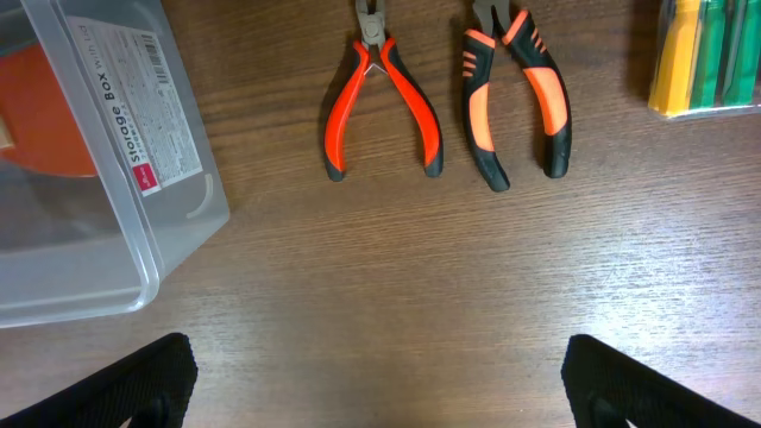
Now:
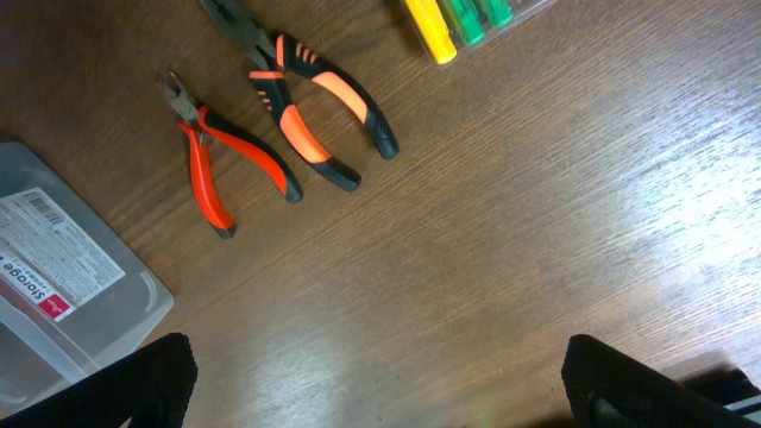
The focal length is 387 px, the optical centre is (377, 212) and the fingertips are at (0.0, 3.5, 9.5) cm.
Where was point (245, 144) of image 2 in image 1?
[416, 97]
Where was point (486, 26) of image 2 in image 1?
[717, 100]
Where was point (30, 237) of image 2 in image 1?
[139, 86]
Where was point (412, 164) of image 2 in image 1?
[561, 191]
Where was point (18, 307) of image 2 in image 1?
[120, 163]
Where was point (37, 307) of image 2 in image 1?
[130, 171]
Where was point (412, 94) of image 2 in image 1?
[601, 127]
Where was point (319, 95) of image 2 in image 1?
[513, 85]
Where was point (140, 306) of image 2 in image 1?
[188, 208]
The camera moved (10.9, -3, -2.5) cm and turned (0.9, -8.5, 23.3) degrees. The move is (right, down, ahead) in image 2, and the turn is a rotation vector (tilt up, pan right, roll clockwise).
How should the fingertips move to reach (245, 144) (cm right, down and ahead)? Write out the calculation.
Same point in image 1: (416, 97)
Lens distortion: small
Without the rotation = (416, 97) rotated by (-0.9, 8.5, -23.3) degrees = (425, 84)
Shift in x = 425 - 245 = 180 px
Pixels from centre = 425 - 377 = 48 px
Depth = (focal length * move right - pixels from centre * move ahead) / shift = (387 * 10.9 - 48 * (-2.5)) / 180 = (4218.3 - (-120)) / 180 = 4338.3 / 180 = 24.1 cm
Right of the camera = (x - centre x) * depth / focal length = (245 - 377) * 24.1 / 387 = -8.2 cm
Down from the camera = (y - centre y) * depth / focal length = (144 - 212) * 24.1 / 387 = -4.2 cm
Offset = (right, down, depth) - fingertips = (-8.2, -4.2, 24.1) - (0.0, 3.5, 9.5) = (-8.2, -7.7, 14.6) cm
Would closing now pinch that exact spot? no
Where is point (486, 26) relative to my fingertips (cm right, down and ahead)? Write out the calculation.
Same point in image 1: (717, 100)
Lens distortion: small
Without the rotation = (717, 100) rotated by (-0.9, 8.5, -23.3) degrees = (743, -64)
Shift in x = 743 - 486 = 257 px
Pixels from centre = 743 - 377 = 366 px
Depth = (focal length * move right - pixels from centre * move ahead) / shift = (387 * 10.9 - 366 * (-2.5)) / 257 = (4218.3 - (-915)) / 257 = 5133.3 / 257 = 20.0 cm
Right of the camera = (x - centre x) * depth / focal length = (486 - 377) * 20.0 / 387 = 5.6 cm
Down from the camera = (y - centre y) * depth / focal length = (26 - 212) * 20.0 / 387 = -9.6 cm
Offset = (right, down, depth) - fingertips = (5.6, -9.6, 20.0) - (0.0, 3.5, 9.5) = (5.6, -13.1, 10.5) cm
Would closing now pinch that exact spot? no
